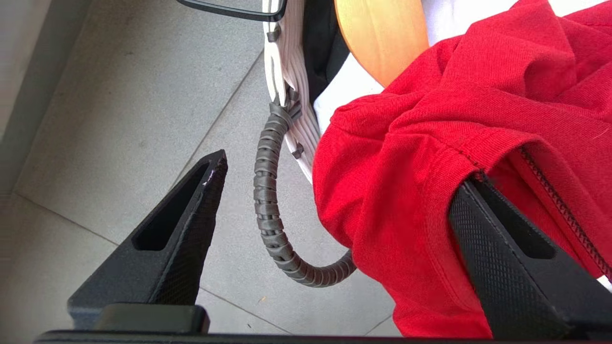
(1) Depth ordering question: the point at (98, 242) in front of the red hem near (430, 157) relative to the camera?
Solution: No
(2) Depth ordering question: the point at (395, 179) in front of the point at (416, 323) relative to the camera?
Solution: Yes
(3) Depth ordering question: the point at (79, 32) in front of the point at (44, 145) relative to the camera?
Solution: Yes
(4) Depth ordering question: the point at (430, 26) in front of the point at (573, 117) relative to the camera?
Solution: No
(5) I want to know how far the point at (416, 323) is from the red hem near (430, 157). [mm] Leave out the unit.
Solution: 124
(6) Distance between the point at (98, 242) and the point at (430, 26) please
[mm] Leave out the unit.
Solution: 745
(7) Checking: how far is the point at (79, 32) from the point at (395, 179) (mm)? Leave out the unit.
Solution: 549
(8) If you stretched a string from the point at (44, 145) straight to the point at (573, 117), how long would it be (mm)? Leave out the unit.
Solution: 713
